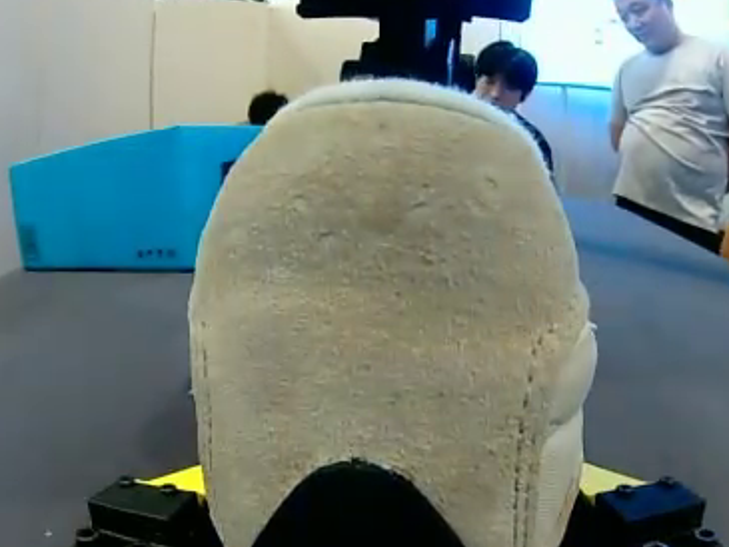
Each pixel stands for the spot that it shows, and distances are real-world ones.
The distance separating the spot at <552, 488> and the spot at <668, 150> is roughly 113.6 cm.
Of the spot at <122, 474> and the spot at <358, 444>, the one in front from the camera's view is the spot at <358, 444>.
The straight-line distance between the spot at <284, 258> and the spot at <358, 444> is 2.9 cm.
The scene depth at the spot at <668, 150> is 84.3 cm.
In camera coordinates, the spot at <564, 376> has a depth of 5.8 cm.
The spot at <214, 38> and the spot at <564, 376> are 281.3 cm apart.
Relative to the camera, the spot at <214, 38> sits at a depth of 223.5 cm.
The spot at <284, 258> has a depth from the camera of 6.2 cm.
